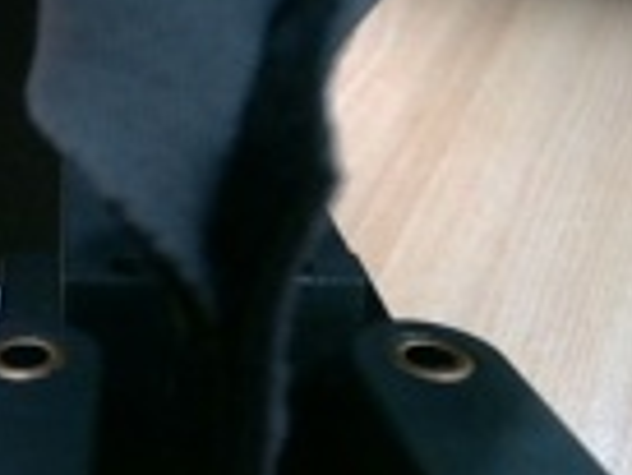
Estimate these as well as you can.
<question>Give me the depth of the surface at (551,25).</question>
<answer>0.351 metres</answer>
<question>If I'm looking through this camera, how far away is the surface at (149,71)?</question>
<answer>0.068 metres</answer>
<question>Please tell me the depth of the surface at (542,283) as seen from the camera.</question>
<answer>0.275 metres</answer>
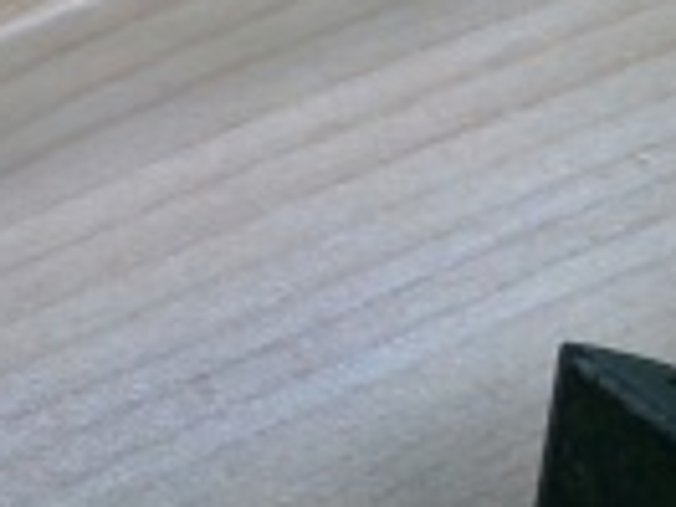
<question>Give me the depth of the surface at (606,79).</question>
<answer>0.150 metres</answer>
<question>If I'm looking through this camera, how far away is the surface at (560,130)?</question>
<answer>0.143 metres</answer>
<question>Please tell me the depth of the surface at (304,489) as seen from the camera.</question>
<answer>0.110 metres</answer>
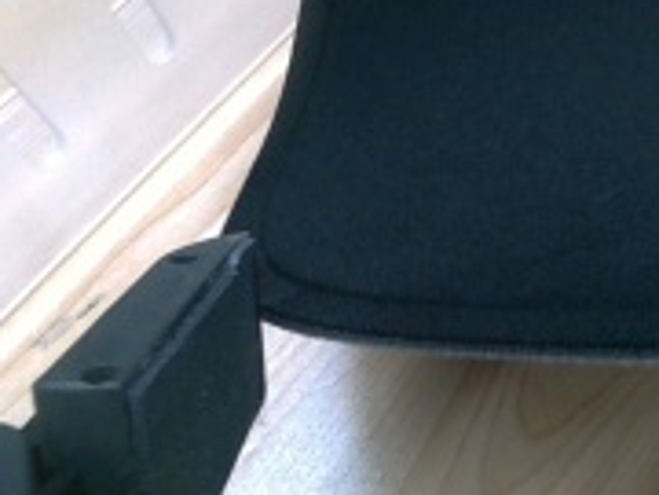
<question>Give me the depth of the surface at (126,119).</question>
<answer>0.212 metres</answer>
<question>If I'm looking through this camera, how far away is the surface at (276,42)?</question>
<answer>0.243 metres</answer>
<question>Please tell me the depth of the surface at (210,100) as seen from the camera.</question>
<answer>0.233 metres</answer>
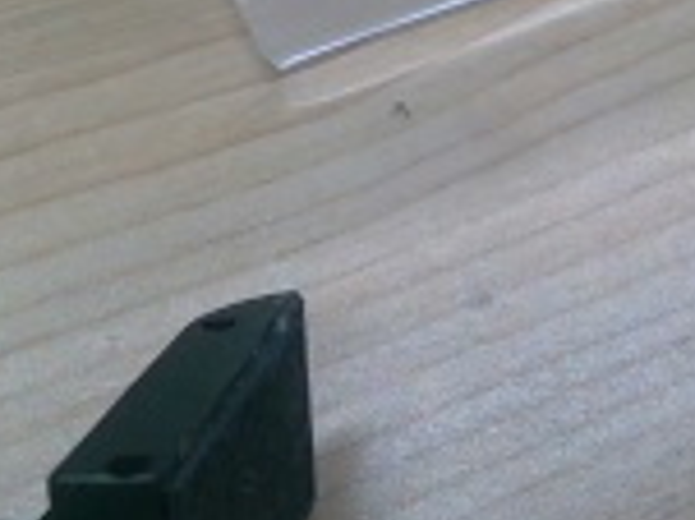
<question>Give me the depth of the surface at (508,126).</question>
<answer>0.132 metres</answer>
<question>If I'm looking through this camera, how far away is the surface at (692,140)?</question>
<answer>0.126 metres</answer>
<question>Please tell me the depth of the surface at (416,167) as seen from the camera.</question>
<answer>0.130 metres</answer>
